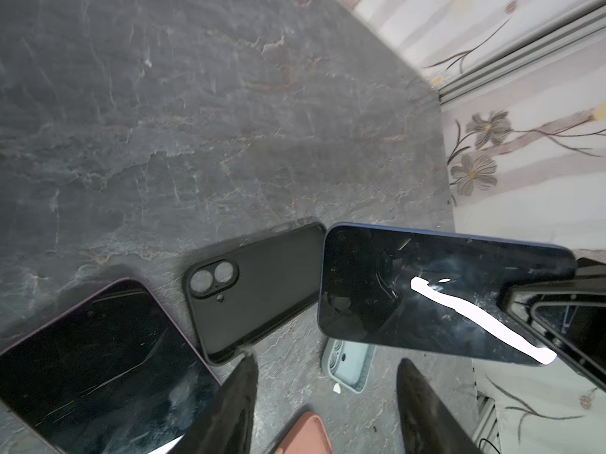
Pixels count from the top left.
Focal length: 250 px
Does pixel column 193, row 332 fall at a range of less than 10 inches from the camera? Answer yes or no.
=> yes
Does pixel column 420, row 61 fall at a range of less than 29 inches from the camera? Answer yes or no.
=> yes
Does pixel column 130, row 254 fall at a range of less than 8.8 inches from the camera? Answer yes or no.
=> yes
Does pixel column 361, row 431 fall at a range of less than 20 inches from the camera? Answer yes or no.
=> yes
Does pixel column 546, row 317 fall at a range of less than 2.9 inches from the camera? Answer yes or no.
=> no
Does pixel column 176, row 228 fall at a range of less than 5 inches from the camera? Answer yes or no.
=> no
